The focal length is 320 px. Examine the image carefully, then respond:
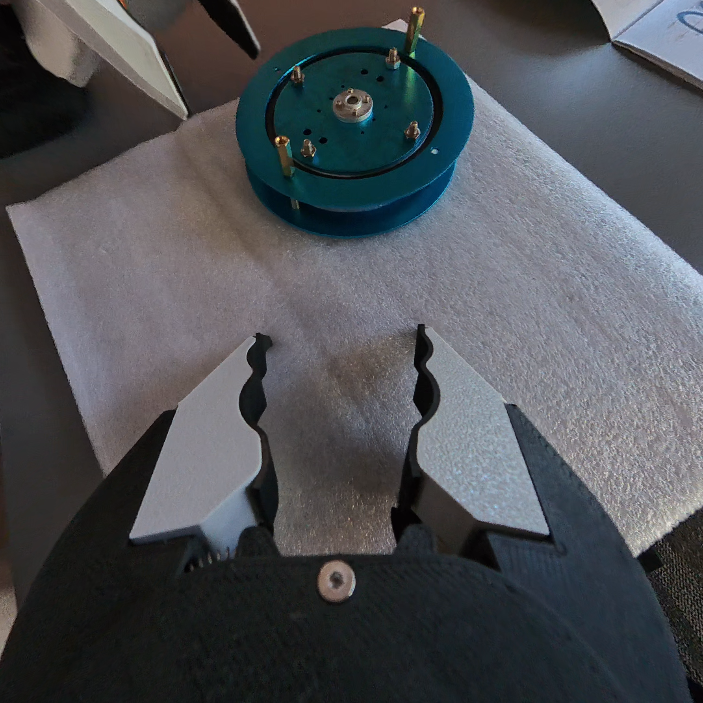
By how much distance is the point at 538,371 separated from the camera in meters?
0.145

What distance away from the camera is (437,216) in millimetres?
174

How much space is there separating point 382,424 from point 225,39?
290 millimetres

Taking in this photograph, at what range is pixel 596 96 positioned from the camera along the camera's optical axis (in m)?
0.201

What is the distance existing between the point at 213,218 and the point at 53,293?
3.70 inches

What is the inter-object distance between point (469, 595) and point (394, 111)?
19.6cm

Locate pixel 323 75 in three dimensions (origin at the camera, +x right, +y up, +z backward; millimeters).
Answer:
(-15, 147, -174)

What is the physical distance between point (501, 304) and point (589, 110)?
0.472 feet

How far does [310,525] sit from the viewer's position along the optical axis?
0.417ft

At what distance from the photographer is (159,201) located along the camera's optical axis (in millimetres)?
184

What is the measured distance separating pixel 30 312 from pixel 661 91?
382 mm

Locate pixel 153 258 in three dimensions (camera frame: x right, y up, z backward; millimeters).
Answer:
(-109, 50, -172)

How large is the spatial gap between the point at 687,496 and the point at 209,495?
17.6 cm

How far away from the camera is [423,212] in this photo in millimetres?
169

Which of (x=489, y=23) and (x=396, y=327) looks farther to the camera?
(x=489, y=23)

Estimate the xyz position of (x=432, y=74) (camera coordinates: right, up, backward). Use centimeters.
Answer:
(4.1, 14.3, -17.0)

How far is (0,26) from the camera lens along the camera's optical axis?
15.5 cm

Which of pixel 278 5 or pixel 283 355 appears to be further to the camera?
pixel 278 5

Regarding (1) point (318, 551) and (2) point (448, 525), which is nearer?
(2) point (448, 525)

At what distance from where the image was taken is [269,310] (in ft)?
0.521

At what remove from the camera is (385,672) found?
1.59 inches

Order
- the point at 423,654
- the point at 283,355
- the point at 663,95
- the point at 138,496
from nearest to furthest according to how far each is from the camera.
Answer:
the point at 423,654
the point at 138,496
the point at 283,355
the point at 663,95

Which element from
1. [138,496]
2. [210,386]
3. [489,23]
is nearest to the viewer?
[138,496]
